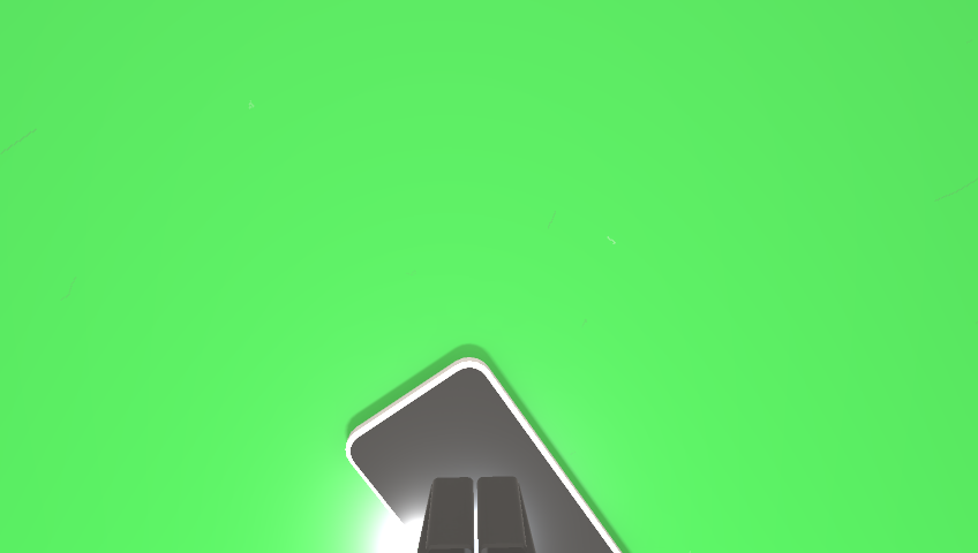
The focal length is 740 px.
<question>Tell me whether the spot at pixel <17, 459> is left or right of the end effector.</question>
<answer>I'd say left.</answer>
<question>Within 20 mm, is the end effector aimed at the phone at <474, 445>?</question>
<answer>No</answer>
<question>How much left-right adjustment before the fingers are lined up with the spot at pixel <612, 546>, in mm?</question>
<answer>59 mm to the right, approximately.</answer>
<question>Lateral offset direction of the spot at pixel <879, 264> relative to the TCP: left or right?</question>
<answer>Easy: right.</answer>
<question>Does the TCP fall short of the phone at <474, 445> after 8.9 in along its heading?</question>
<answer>No</answer>
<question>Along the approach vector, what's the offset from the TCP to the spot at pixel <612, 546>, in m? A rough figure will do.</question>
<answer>0.15 m from the fingertips.</answer>
